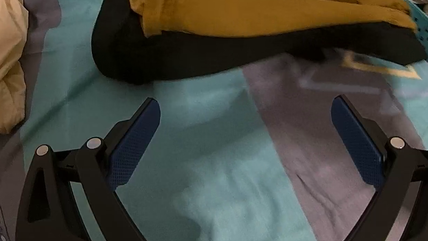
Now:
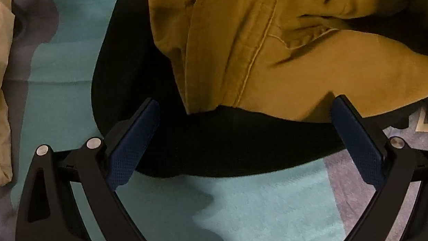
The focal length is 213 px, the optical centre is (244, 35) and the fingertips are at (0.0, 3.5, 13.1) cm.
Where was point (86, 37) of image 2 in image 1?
[83, 20]
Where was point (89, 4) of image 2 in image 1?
out of view
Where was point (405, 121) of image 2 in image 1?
[318, 51]
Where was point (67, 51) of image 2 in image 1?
[70, 30]
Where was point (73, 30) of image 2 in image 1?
[74, 17]
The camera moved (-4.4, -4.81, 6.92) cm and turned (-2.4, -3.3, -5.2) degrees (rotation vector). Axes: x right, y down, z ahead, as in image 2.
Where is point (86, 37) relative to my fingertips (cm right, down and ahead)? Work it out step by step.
In image 1: (83, 20)
Lens distortion: too large to triangulate
Estimated depth ≈ 16.0 cm
Right of the camera ≈ -14.9 cm
Down from the camera ≈ 0.2 cm
Offset = (right, down, depth) − fingertips = (-14.9, 0.2, 16.0) − (0.0, 3.5, 13.1) = (-14.9, -3.3, 2.9) cm
Would closing now pinch that exact spot? no
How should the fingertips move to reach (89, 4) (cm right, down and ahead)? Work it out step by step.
In image 1: out of view, so can't triangulate
Estimated depth ≈ 17.9 cm
Right of the camera ≈ -16.3 cm
Down from the camera ≈ -3.2 cm
Offset = (right, down, depth) − fingertips = (-16.3, -3.2, 17.9) − (0.0, 3.5, 13.1) = (-16.3, -6.7, 4.8) cm
Would closing now pinch that exact spot? no
